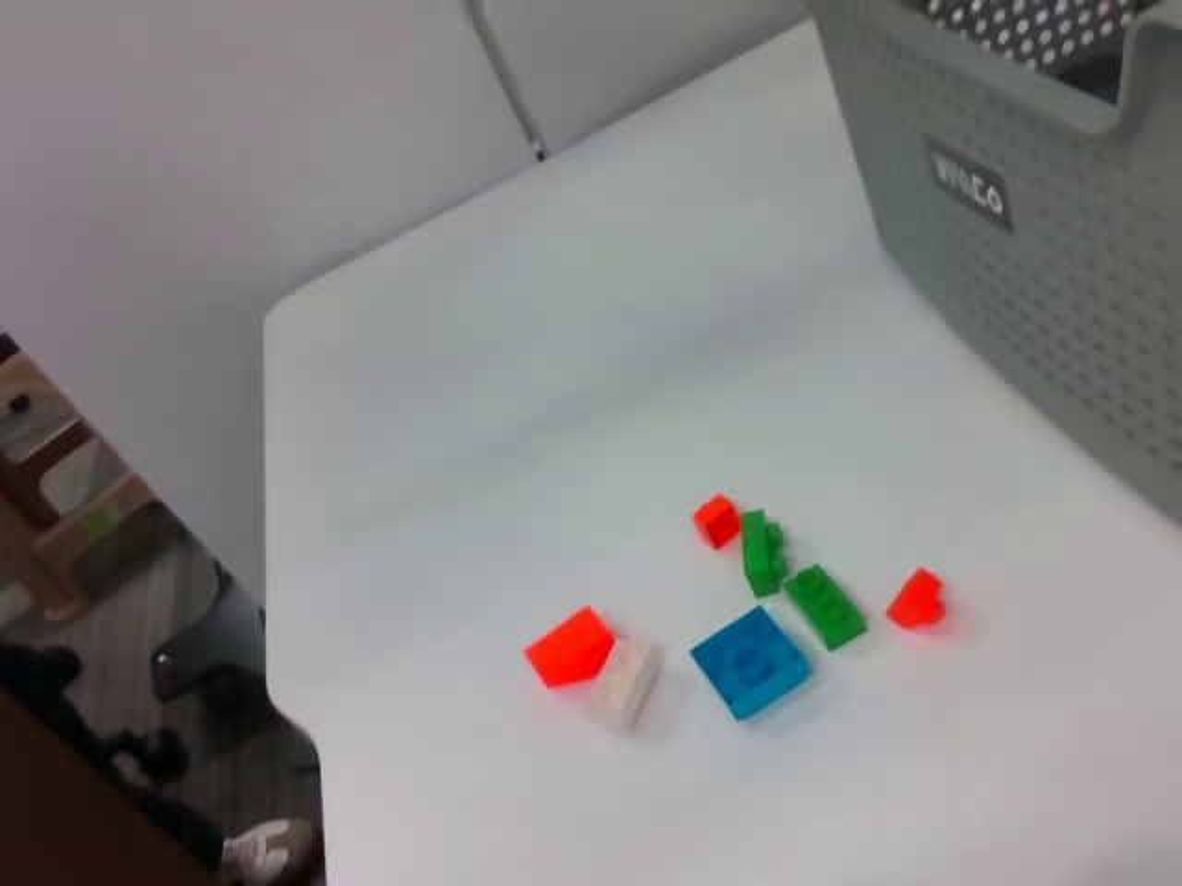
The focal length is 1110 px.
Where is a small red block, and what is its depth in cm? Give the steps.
Location: (573, 654)
Edge pixels: (540, 677), (606, 630)
Size in the image = √((606 - 540)² + (677 - 630)²) = 81 px
Physical size ≈ 3.1 cm
Depth = focal length × physical size / size in the image = 1110 × 3.1 / 81 = 42.5 cm
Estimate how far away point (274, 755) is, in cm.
146.3
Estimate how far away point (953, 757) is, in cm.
34.9
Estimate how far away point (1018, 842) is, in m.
0.323
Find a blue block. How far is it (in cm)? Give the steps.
Location: (748, 659)
Edge pixels: (728, 627), (776, 699)
Size in the image = √((776 - 728)² + (699 - 627)²) = 87 px
Physical size ≈ 3.2 cm
Depth = focal length × physical size / size in the image = 1110 × 3.2 / 87 = 40.8 cm
